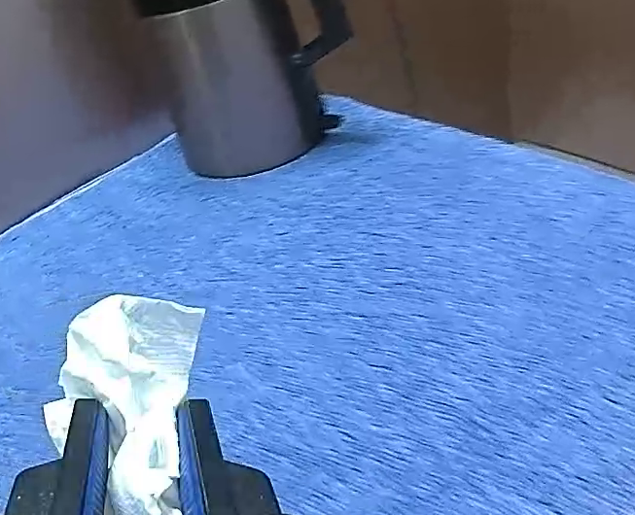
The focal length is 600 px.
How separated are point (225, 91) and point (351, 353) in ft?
0.912

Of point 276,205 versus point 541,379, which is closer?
point 541,379

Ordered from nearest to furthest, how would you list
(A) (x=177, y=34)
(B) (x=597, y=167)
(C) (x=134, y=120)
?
1. (A) (x=177, y=34)
2. (C) (x=134, y=120)
3. (B) (x=597, y=167)

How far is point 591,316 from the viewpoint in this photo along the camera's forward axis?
31.8 centimetres

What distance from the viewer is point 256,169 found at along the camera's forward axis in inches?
21.48

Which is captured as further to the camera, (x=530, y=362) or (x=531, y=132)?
(x=531, y=132)

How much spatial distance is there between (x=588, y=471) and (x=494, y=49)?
1.005 meters

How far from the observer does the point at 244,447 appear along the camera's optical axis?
29.8 cm

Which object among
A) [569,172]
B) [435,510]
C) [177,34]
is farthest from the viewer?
[177,34]

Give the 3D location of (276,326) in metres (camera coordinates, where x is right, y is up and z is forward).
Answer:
(-0.025, -0.043, 0.372)

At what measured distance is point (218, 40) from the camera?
0.482m

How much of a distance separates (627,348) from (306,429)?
181 millimetres

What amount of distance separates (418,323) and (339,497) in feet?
0.394

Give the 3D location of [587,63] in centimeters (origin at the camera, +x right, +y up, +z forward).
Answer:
(51.7, 34.0, 98.2)

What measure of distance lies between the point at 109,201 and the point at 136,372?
473mm

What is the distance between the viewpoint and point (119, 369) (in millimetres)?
131

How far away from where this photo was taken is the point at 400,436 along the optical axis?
285mm

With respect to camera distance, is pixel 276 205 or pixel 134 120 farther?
pixel 134 120

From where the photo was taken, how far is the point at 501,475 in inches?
9.97

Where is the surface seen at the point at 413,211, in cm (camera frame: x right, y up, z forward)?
(7.2, 3.3, 44.1)

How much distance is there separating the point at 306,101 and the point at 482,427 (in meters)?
0.353

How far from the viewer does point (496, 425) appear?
277 millimetres

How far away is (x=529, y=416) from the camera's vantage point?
27.6cm
